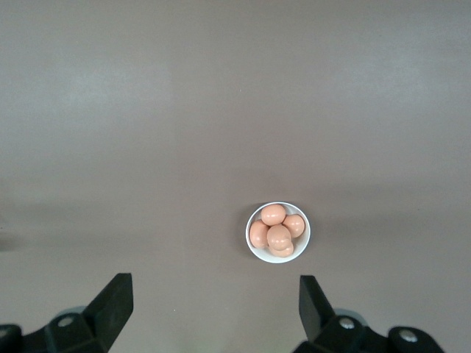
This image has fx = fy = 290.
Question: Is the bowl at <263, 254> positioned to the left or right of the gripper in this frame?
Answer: Right

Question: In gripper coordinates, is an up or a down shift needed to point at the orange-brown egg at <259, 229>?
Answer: Down

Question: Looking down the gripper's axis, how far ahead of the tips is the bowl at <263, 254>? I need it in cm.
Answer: About 35.8 centimetres

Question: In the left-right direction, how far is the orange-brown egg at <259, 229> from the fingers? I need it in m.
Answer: Right by 0.055 metres

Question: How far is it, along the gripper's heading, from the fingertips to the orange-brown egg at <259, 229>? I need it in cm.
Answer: About 35.3 centimetres

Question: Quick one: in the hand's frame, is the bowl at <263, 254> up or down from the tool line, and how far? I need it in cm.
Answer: Down by 12.6 centimetres

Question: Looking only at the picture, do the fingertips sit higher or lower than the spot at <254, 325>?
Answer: Higher

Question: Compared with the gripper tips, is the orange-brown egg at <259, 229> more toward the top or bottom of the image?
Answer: Top

